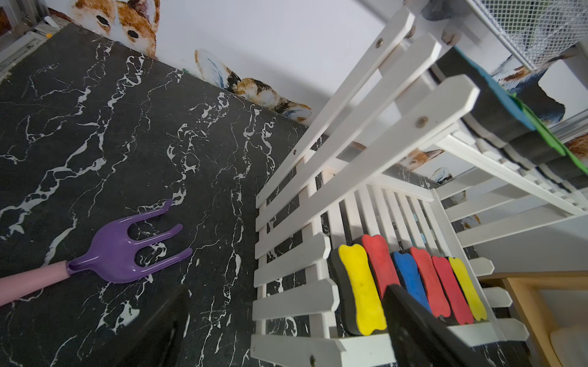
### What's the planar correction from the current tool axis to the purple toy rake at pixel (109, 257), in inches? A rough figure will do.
Go 8 in left and 3 in down.

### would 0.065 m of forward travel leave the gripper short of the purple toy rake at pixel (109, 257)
yes

